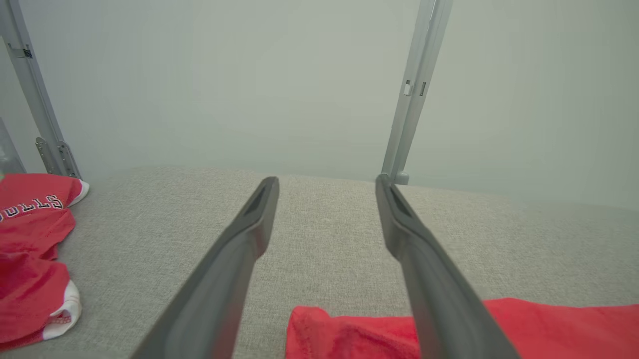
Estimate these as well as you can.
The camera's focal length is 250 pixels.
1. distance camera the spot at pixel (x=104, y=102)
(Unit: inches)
25.5 in
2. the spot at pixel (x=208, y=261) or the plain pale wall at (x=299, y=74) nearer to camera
the spot at pixel (x=208, y=261)
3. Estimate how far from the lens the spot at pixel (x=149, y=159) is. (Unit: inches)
28.7 in
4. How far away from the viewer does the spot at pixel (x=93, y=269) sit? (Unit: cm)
21.4 cm
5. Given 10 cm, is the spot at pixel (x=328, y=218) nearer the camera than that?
no
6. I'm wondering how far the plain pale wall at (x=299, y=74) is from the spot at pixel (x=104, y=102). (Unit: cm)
54.6 cm
